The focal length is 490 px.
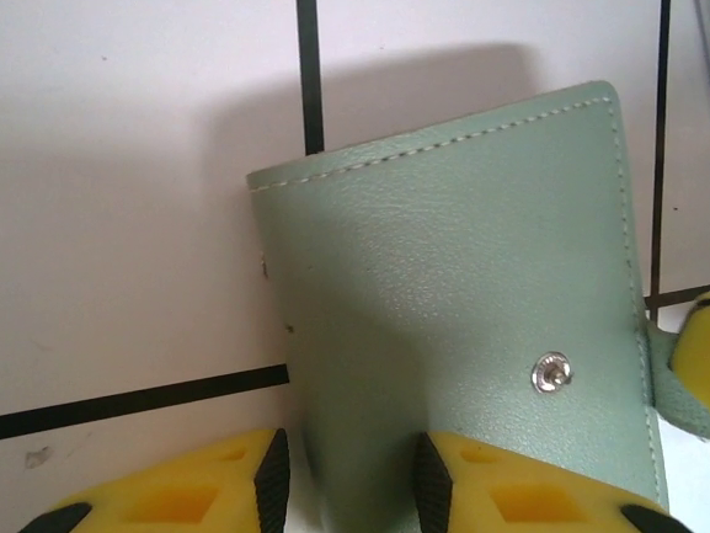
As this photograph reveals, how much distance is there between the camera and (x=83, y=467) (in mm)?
80

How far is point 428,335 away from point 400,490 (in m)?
0.030

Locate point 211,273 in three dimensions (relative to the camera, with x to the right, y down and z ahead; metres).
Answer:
(-0.026, 0.001, 0.086)

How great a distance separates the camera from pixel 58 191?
0.246ft

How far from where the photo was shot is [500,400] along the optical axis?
95 mm

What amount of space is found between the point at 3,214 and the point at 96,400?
0.033 metres

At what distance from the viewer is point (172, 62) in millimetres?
80

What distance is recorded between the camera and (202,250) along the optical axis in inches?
3.34

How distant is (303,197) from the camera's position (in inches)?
3.06

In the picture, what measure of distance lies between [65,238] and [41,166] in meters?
0.011

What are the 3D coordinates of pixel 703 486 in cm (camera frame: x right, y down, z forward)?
(11.4, 7.2, 15.8)

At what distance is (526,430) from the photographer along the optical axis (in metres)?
0.098

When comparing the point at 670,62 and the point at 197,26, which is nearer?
the point at 197,26

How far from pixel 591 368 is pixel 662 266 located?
0.057m

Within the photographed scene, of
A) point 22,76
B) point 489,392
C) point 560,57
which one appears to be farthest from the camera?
point 560,57

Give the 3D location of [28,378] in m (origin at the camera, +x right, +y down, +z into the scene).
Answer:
(-0.052, 0.018, 0.075)

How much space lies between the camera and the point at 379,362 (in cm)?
8.5

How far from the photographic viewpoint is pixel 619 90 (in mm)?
124

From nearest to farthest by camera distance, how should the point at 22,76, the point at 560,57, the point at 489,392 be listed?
the point at 22,76
the point at 489,392
the point at 560,57

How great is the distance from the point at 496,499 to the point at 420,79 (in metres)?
0.078

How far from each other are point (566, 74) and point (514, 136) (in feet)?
0.135

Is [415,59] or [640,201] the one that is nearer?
[415,59]

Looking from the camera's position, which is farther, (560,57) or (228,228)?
(560,57)
